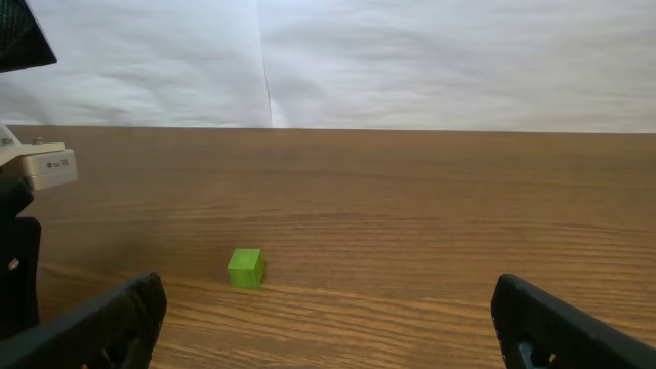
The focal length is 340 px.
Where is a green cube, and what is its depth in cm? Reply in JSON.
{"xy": [247, 265], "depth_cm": 32.2}
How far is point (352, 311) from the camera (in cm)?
29.9
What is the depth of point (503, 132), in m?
0.604
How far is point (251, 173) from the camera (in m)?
0.524
